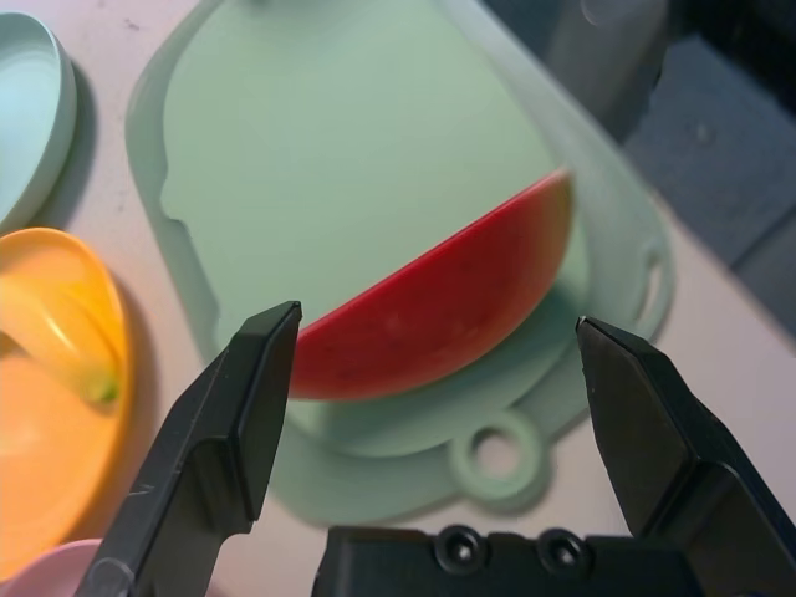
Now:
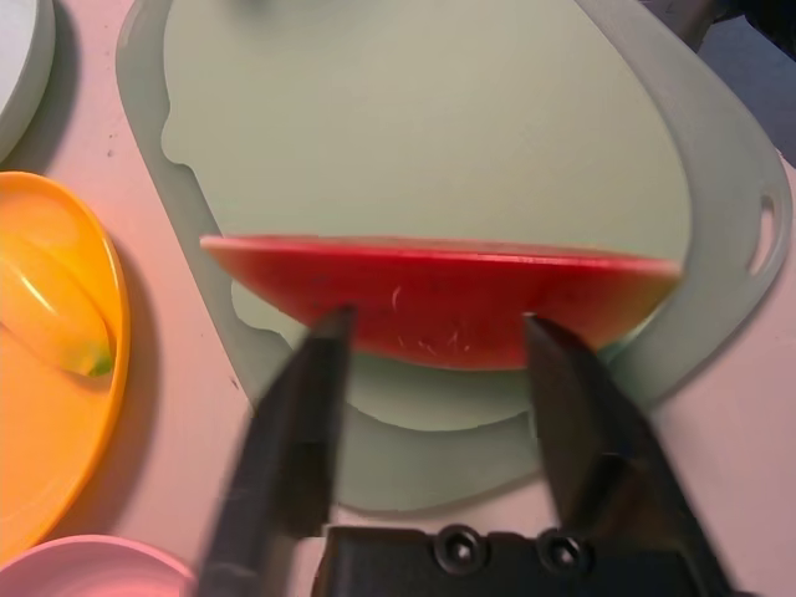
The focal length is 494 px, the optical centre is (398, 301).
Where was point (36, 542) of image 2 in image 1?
[56, 543]
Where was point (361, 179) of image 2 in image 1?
[324, 234]
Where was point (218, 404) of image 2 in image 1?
hidden
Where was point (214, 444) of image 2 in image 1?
hidden
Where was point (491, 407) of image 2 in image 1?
[425, 433]
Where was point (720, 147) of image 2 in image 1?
[616, 210]
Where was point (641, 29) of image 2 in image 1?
[554, 105]
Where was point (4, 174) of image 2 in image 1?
[29, 230]
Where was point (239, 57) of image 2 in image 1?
[227, 124]
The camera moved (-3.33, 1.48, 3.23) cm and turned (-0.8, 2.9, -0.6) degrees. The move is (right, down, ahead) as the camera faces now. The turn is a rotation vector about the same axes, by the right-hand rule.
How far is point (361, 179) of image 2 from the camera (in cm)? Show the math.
Same point in image 1: (324, 234)
Lens distortion: small
Corrected for the turn = (324, 234) rotated by (0.8, -2.9, 0.6) degrees = (299, 225)
Disparity in x = 299 − 361 = -62 px
Pixels from centre = 299 − 398 = -99 px
Depth = (focal length × move right − pixels from centre × move ahead) ÷ disparity = (494 × (-3.33) − (-99) × 3.23) ÷ (-62) = (-1645.02 − (-319.77)) ÷ (-62) = -1325.25 ÷ (-62) = 21.4 cm
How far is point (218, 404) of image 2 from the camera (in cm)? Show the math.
Same point in image 1: hidden, so can't triangulate
Depth by eye ≈ 21.5 cm
